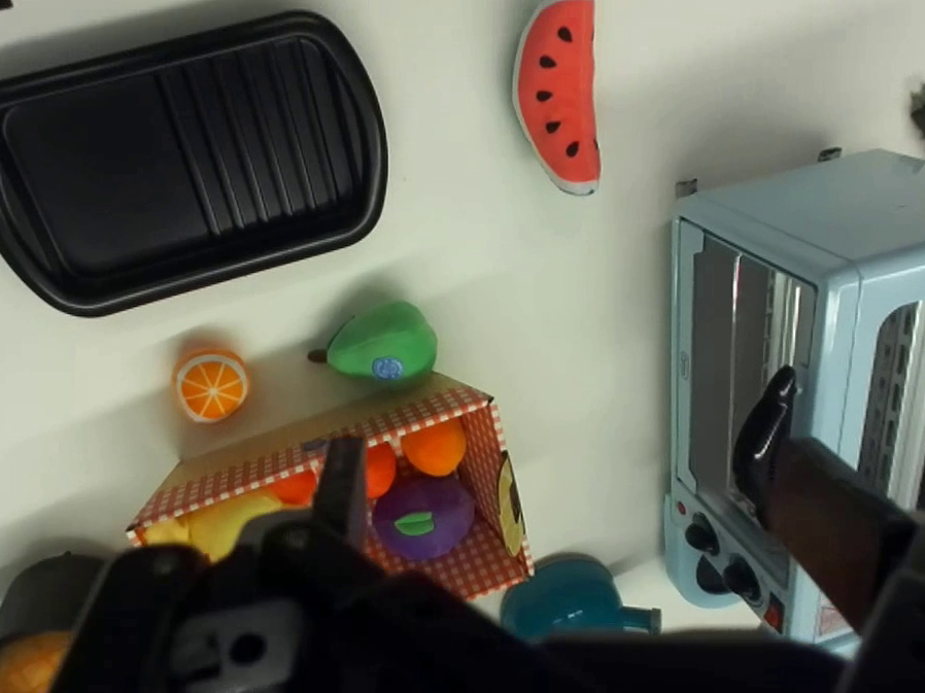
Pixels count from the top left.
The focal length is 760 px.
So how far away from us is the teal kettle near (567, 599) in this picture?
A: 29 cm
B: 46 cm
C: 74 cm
C

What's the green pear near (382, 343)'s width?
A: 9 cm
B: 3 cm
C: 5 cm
C

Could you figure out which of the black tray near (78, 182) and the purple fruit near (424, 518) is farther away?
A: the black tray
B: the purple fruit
B

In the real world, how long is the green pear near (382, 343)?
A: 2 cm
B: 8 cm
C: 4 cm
B

